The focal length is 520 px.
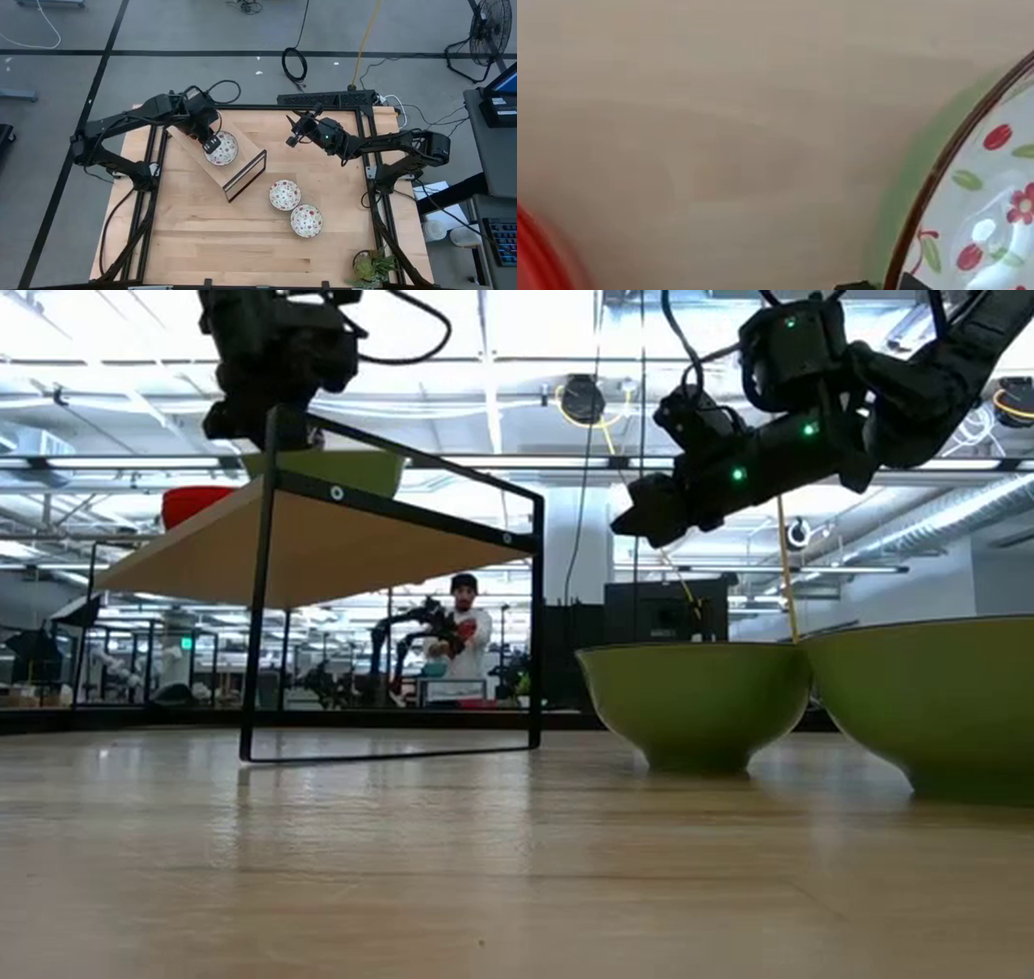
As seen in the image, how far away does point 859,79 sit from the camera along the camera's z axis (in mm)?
172

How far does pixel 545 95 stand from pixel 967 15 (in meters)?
0.139

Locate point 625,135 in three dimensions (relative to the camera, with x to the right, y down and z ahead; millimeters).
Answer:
(-46, -2, 168)

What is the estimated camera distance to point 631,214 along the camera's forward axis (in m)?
0.165

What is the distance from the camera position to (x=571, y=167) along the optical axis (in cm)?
16.6

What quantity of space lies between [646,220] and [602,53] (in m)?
0.054

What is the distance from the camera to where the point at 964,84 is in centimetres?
17.3

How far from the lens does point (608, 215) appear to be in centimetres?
16.5

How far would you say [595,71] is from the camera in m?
0.171

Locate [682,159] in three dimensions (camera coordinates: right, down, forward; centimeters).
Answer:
(-2.9, 0.5, 16.8)

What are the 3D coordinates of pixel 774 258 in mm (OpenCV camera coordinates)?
(0, 37, 164)

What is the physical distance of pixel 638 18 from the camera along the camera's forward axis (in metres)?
0.173

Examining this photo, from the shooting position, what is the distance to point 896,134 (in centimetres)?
17.0

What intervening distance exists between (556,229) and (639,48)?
0.062 metres

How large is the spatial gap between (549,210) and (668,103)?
49 mm

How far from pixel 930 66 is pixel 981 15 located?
1.02 inches

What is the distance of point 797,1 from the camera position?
175mm

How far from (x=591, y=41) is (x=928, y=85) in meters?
0.109
